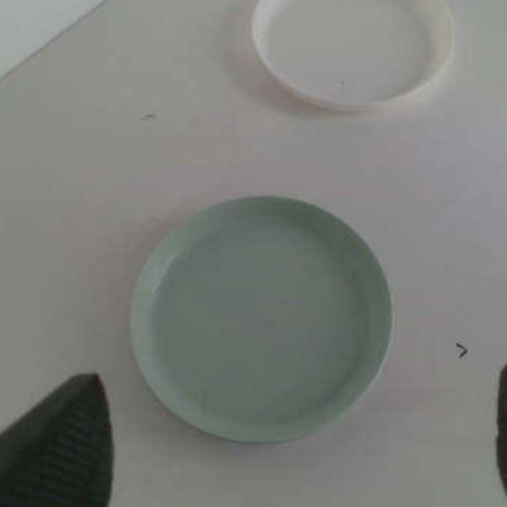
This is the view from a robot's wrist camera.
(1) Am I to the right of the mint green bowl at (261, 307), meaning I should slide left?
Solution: yep
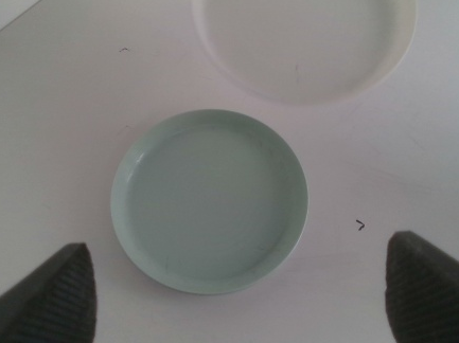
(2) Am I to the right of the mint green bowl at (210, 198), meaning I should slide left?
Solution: yep
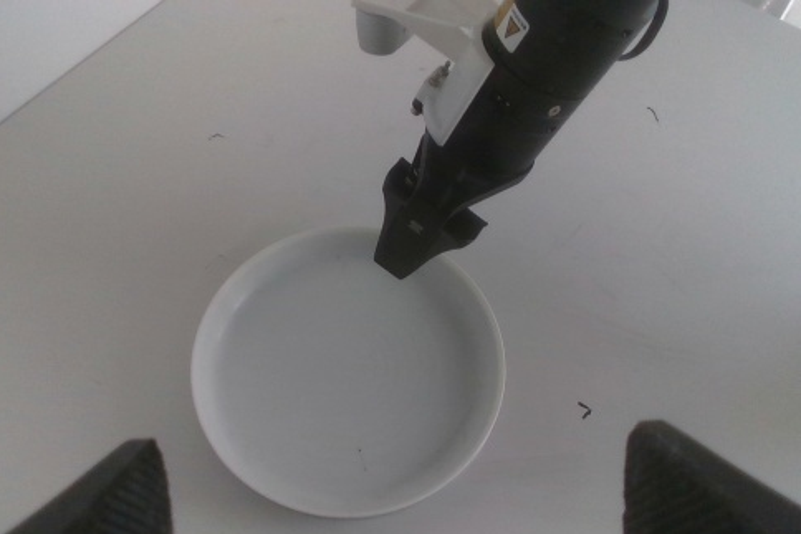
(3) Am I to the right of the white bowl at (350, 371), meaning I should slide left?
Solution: yep
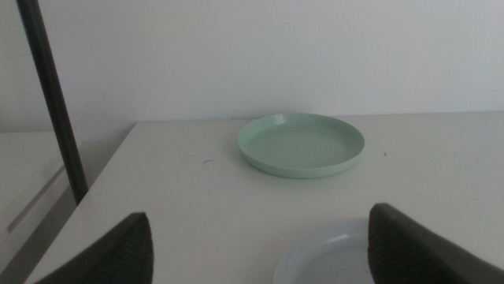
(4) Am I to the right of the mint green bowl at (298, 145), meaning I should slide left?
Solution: nope
